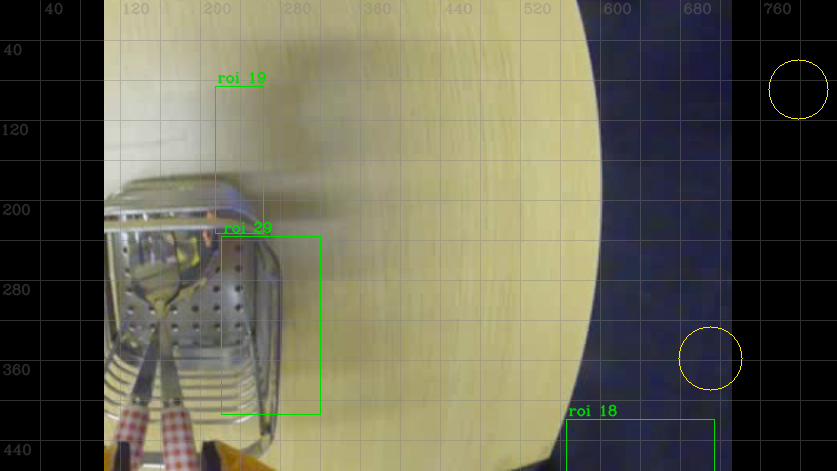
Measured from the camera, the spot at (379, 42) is 244mm away.
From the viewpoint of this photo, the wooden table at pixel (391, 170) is 257mm away.
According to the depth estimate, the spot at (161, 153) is 212mm from the camera.
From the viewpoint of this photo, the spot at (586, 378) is 341mm away.
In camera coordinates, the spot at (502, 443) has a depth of 332mm.
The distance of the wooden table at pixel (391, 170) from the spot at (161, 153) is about 114mm.
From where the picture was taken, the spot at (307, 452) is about 275mm away.
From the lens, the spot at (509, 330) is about 306mm away.
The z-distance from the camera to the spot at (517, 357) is 314mm.
